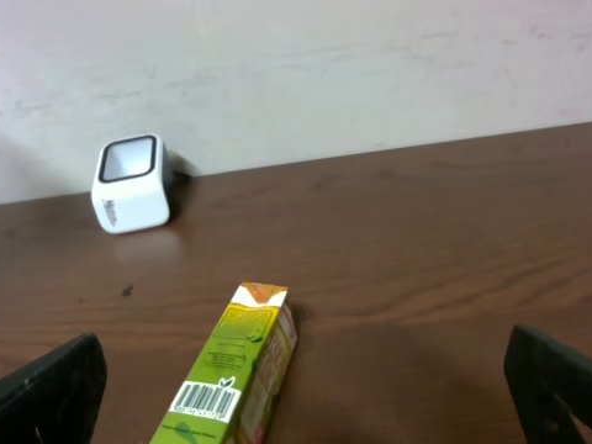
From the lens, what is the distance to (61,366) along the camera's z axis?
79 millimetres

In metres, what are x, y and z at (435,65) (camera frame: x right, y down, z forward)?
(0.192, -0.214, 0.544)

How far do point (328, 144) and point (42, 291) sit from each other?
1.359ft

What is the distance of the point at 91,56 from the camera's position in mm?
542

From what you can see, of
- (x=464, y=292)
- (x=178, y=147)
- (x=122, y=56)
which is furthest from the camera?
(x=178, y=147)

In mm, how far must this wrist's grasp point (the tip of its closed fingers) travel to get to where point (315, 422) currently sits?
190

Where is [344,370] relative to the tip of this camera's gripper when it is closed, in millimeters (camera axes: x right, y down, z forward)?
(35, 72, 193)

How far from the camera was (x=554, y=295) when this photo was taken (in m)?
0.317

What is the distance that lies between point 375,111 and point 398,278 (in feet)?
0.993

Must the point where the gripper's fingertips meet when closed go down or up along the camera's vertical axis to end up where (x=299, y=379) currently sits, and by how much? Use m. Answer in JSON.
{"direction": "down", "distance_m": 0.079}

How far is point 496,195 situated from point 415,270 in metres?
0.166

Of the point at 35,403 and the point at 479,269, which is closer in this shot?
the point at 35,403

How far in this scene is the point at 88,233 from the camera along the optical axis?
0.526 metres

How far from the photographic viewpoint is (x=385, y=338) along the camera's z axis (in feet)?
1.008

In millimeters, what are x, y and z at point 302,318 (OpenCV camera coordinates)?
(6, 82, 339)

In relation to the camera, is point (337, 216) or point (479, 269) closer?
point (479, 269)

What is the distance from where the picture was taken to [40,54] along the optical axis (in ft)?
1.777

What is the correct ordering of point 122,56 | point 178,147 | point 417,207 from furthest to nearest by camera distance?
point 178,147 → point 122,56 → point 417,207

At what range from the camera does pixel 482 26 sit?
518 mm

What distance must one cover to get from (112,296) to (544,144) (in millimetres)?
575

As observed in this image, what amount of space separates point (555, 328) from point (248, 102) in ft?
1.500

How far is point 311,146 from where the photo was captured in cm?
60.7

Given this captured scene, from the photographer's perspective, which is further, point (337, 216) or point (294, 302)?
point (337, 216)

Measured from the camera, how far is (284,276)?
0.389 metres

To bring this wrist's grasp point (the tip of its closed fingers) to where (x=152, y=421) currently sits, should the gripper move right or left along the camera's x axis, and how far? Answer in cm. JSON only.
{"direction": "left", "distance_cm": 10.0}

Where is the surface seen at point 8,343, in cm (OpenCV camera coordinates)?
(-26.6, 11.2, 36.8)

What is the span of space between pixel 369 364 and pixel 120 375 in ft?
0.638
